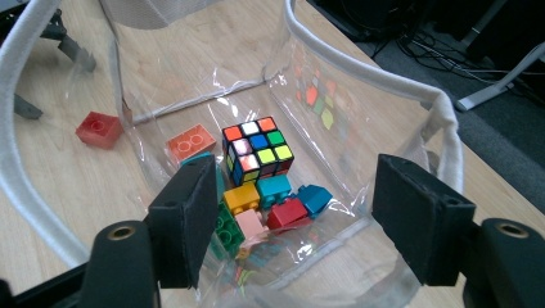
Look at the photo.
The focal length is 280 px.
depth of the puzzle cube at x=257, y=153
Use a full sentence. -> The puzzle cube at x=257, y=153 appears at a camera distance of 271 mm.
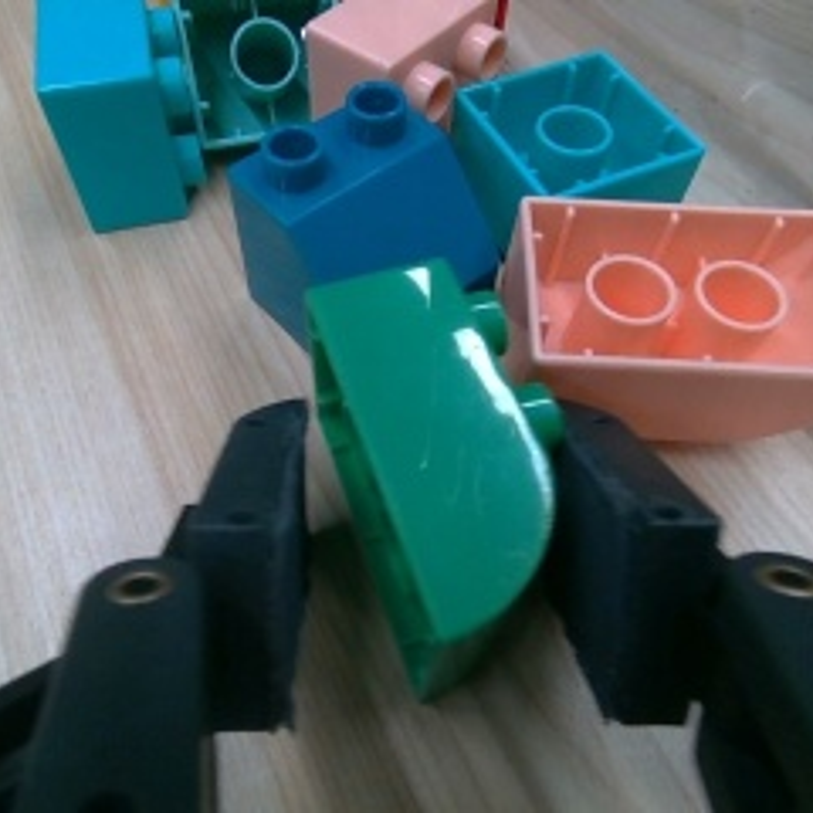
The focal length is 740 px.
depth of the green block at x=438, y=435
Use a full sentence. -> The green block at x=438, y=435 appears at a camera distance of 79 mm.
